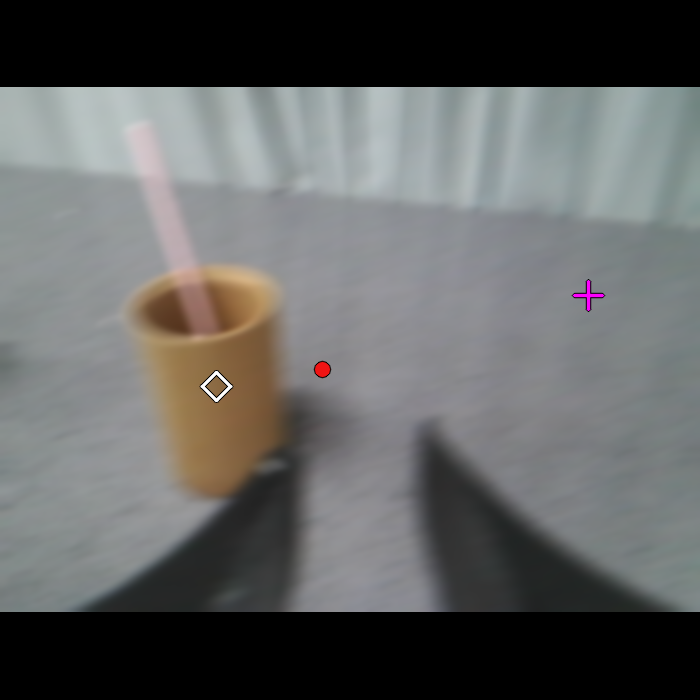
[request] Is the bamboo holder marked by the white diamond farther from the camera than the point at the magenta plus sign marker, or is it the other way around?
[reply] point at the magenta plus sign marker
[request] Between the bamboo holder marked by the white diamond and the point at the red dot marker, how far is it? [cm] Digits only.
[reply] 17.1
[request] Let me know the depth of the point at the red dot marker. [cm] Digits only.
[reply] 46.5
